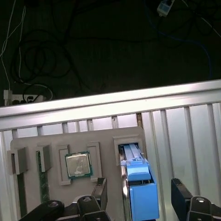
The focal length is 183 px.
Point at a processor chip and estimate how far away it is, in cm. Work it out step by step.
Position in the image: (77, 164)
Edge pixels: (76, 153), (80, 177)
Apparent size = sqrt((80 - 76)^2 + (177 - 153)^2) = 24 px
True size ≈ 3.6 cm
Distance from the camera = focal length * true size / apparent size = 183 * 3.6 / 24 = 27.5 cm
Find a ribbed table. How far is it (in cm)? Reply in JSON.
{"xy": [210, 138], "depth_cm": 30.2}
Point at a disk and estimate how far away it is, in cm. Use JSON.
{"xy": [141, 198], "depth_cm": 13.6}
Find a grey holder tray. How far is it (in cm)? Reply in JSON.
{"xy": [31, 142], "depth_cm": 27.9}
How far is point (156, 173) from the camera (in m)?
0.297
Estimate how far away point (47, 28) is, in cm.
110.3
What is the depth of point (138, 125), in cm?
30.0
